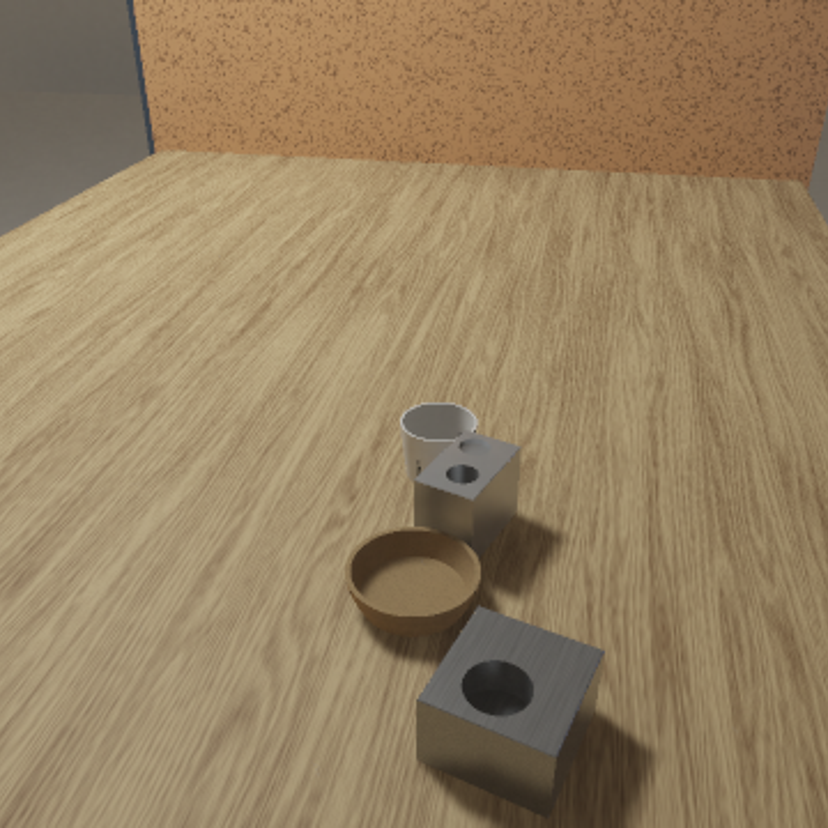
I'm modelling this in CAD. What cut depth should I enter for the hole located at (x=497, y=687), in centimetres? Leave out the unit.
2.0
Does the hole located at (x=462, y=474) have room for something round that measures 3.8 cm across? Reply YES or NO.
NO
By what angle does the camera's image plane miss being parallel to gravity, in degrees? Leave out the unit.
30
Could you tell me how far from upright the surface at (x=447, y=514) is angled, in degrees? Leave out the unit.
0
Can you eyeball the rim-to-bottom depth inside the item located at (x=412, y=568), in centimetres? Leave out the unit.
1.7
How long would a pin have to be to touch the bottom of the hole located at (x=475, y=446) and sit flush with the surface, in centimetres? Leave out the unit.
0.4
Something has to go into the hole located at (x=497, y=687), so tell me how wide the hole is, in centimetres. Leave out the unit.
3.4
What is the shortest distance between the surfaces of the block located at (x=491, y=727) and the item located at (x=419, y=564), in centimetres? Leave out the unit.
2.2
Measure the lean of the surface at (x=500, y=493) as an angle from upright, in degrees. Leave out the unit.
1
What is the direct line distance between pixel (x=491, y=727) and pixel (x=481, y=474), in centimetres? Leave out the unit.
18.3
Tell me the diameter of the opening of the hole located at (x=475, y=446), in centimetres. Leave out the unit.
2.1
